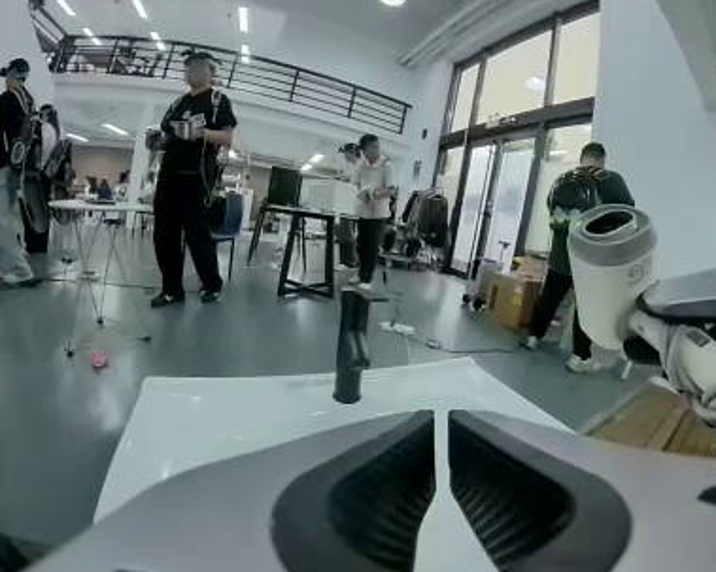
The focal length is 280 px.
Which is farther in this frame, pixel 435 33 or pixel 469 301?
pixel 435 33

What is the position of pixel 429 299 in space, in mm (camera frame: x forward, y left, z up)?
(2979, -756, -146)

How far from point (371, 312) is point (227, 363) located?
4.002ft

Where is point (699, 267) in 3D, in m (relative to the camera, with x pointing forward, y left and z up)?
(1.191, -2.573, 0.126)

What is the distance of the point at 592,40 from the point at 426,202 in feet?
11.512

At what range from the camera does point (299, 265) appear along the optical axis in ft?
12.278

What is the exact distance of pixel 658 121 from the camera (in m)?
1.399

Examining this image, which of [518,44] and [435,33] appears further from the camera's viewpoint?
[435,33]

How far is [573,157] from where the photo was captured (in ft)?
8.516

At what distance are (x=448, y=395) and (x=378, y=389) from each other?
12.2 centimetres

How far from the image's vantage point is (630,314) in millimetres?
147

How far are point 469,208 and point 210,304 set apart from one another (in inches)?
154.50

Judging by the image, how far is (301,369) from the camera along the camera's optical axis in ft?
4.600

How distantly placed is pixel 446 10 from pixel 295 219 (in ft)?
17.227

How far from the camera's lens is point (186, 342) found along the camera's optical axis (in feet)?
4.852

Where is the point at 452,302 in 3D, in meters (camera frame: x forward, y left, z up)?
(2.930, -0.998, -0.189)

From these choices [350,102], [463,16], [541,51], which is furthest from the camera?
[350,102]

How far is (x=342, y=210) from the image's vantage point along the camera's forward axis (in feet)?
7.741

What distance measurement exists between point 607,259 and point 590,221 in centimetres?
4.2

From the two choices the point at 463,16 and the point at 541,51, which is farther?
the point at 463,16

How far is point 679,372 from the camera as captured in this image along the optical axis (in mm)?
105

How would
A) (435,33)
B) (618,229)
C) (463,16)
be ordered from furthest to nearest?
(435,33), (463,16), (618,229)

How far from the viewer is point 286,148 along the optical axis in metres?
5.576
